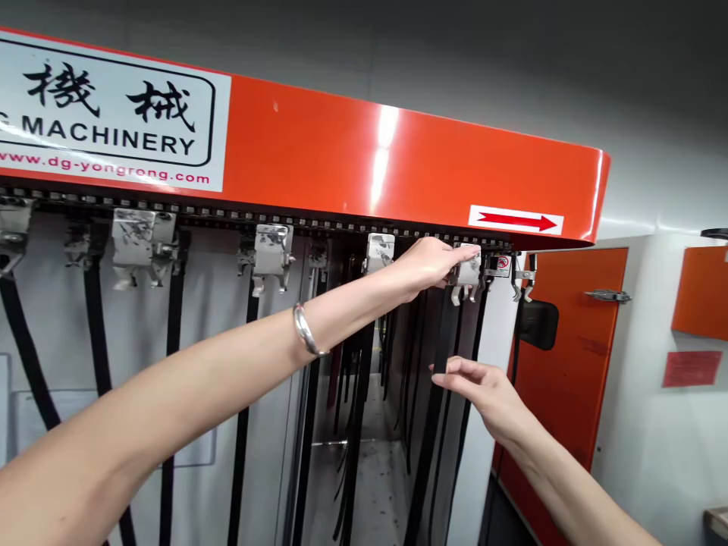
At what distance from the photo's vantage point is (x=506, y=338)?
0.566 metres

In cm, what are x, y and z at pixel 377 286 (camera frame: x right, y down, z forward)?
(1.2, 1.4, 19.4)

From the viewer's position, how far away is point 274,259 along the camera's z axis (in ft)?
0.809

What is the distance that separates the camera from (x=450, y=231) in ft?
0.948

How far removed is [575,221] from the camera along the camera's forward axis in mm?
272

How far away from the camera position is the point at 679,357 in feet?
1.915

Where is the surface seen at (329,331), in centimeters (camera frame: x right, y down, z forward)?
(-2.4, 5.8, 19.2)

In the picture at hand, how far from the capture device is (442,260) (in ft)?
0.682

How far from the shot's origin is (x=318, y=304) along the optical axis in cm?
19.1

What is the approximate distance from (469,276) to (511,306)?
15.40 inches

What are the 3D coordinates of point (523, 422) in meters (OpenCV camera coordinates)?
(0.155, 0.195, 0.215)

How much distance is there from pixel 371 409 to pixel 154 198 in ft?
6.997

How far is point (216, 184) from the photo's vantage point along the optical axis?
0.250 m

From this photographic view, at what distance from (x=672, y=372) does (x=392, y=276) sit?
106.5 cm

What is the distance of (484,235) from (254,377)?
0.969 ft

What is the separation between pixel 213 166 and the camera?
0.249m
